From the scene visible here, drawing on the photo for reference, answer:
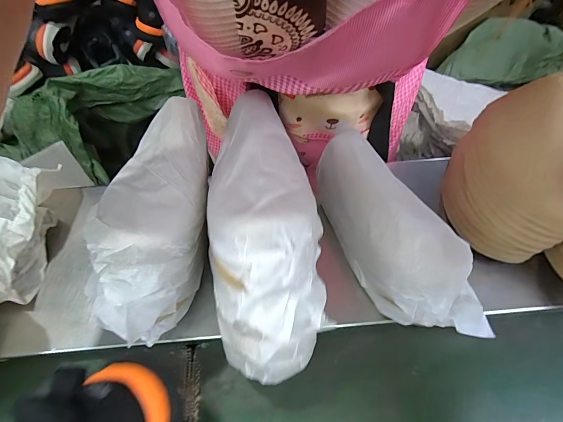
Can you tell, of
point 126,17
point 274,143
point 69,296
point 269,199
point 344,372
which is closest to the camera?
point 269,199

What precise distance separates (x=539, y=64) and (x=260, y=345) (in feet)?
4.425

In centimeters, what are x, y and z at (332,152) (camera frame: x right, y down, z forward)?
(6.0, -6.9, 38.1)

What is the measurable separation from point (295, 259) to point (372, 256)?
0.419 ft

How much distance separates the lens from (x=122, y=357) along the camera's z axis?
1.228 feet

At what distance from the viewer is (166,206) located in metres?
0.294

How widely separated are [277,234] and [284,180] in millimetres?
65

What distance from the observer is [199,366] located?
0.366m

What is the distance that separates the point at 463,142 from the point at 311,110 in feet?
0.716

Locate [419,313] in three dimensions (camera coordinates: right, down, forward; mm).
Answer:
(131, 97, 308)

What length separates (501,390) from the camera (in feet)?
1.117

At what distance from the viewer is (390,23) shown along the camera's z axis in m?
0.206

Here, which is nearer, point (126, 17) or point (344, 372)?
point (344, 372)

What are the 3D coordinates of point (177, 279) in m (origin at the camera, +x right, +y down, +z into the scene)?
(-0.099, 0.066, 0.308)

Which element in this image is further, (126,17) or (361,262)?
(126,17)

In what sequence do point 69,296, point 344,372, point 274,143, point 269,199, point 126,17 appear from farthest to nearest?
point 126,17, point 69,296, point 344,372, point 274,143, point 269,199

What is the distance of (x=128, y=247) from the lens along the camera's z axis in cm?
26.7

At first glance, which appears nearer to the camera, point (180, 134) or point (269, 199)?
point (269, 199)

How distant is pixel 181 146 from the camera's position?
1.108 ft

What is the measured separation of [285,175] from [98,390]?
0.721ft

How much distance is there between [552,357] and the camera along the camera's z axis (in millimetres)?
359

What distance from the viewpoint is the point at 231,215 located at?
26.7cm

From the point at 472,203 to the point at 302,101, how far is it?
0.776 feet
